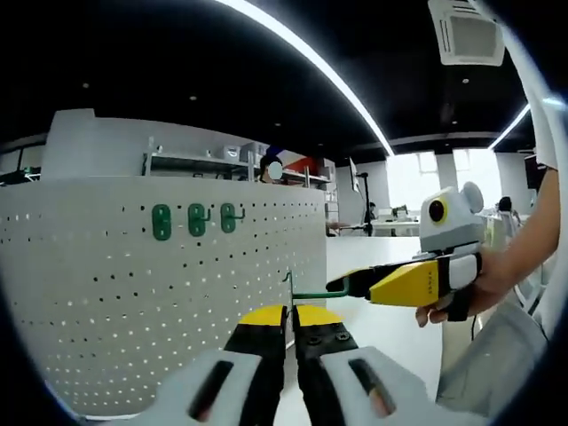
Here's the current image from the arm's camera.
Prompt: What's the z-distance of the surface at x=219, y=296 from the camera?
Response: Approximately 0.254 m.

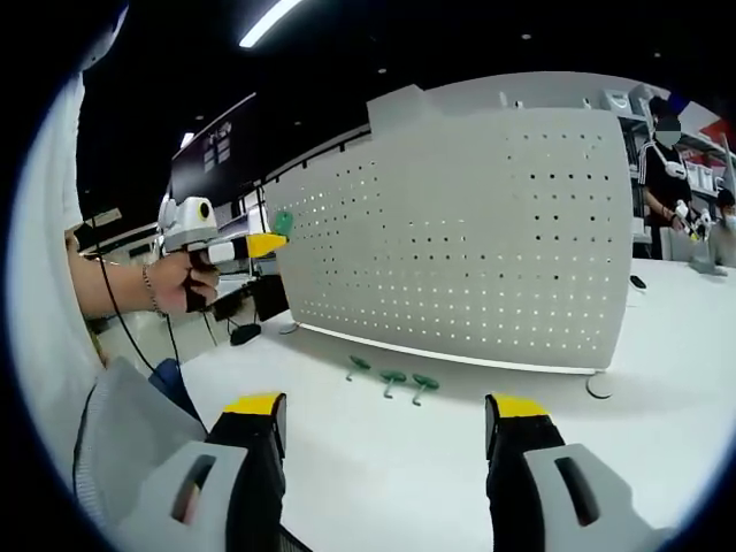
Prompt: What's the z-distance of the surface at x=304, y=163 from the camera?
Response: Approximately 4.092 m.

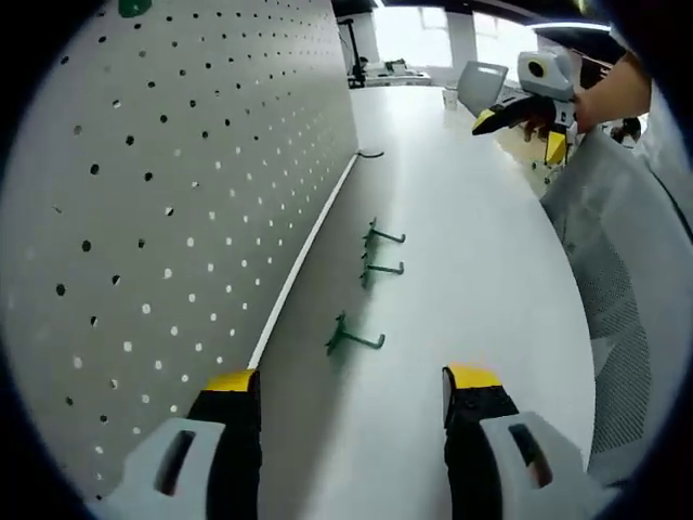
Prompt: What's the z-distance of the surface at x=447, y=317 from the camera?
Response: Approximately 0.196 m.

